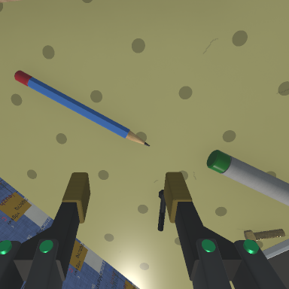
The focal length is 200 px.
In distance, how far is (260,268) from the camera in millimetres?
70

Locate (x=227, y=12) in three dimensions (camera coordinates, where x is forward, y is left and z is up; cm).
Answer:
(13.1, -5.1, 8.1)

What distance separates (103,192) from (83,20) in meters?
0.13

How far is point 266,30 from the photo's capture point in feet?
0.44

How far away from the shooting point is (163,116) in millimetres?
152

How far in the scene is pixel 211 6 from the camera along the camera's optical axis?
13.0 centimetres

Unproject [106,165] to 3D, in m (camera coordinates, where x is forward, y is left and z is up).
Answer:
(0.165, 0.032, -0.017)

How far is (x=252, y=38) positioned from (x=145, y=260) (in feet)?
0.65

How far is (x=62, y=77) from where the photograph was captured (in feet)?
0.47

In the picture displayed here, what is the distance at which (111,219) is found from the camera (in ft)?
0.59

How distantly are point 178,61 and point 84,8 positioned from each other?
0.234 feet

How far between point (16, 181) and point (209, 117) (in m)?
0.17

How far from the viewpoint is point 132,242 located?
7.41 inches

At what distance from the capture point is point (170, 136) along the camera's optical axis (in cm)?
15.6

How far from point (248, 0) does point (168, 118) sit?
0.275 feet

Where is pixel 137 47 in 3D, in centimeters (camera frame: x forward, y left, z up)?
(13.8, 0.5, 6.6)

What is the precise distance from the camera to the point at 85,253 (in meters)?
0.61
